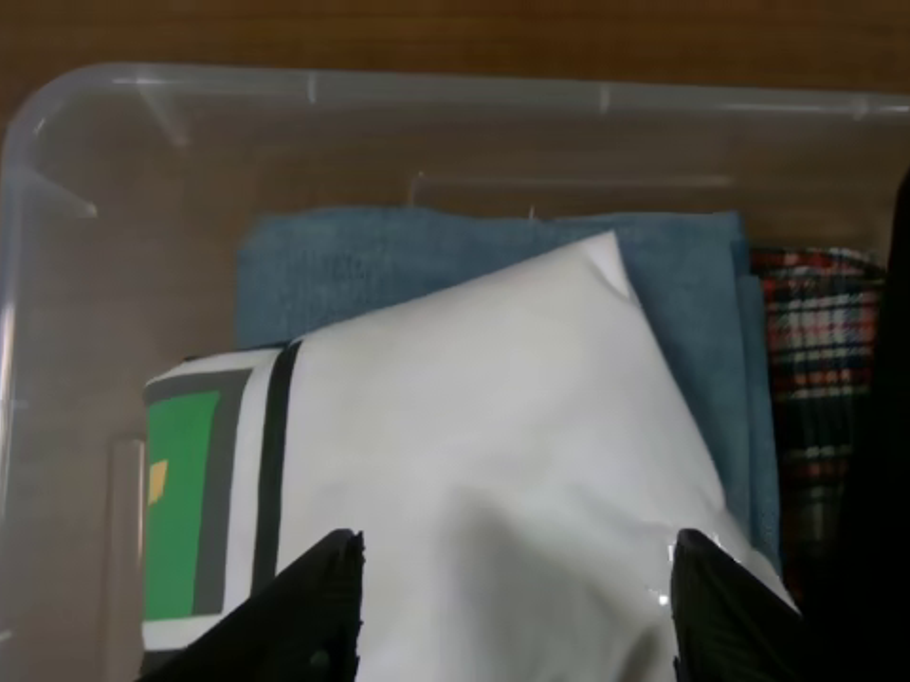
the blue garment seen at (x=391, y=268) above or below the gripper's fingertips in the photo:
above
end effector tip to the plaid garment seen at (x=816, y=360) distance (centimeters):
18.4
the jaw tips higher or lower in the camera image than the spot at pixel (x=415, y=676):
higher
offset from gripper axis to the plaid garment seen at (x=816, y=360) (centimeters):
right: 11.4, down: 3.8
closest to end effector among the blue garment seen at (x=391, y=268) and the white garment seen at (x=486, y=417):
white garment
